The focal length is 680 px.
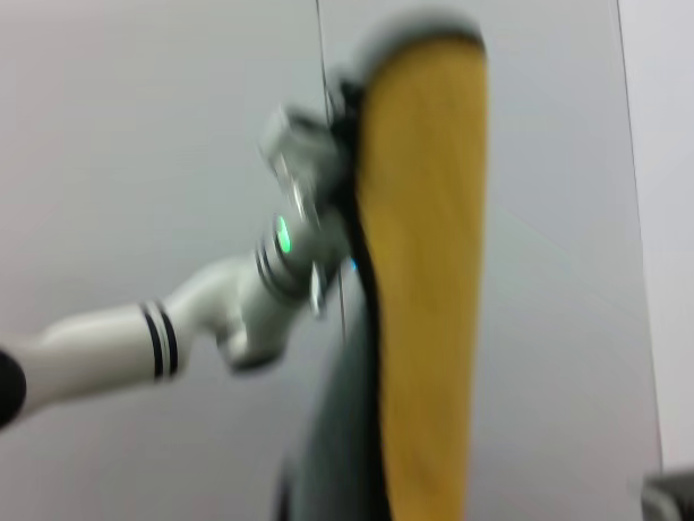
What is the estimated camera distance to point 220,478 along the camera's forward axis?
773 millimetres

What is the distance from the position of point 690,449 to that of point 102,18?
82.8 centimetres

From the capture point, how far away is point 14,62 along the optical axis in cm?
75.7

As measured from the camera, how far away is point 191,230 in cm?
77.5

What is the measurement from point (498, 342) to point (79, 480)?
496mm

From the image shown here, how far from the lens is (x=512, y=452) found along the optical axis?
0.819 metres

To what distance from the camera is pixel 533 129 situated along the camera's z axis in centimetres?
83.5

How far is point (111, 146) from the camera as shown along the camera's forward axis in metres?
0.767

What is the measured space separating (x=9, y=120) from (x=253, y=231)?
28.4cm

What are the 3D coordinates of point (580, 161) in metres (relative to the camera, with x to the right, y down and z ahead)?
(0.287, -0.122, 0.842)

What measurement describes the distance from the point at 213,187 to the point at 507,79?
1.233 ft

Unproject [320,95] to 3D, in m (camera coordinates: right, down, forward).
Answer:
(-0.030, -0.192, 0.799)

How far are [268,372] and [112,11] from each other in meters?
0.436

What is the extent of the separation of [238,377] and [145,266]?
6.35 inches

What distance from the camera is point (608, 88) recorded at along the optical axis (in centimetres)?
85.1

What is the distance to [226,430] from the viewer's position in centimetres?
77.5

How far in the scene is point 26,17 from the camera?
0.759 metres

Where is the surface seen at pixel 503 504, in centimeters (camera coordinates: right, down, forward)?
(18.5, 28.9, 81.5)
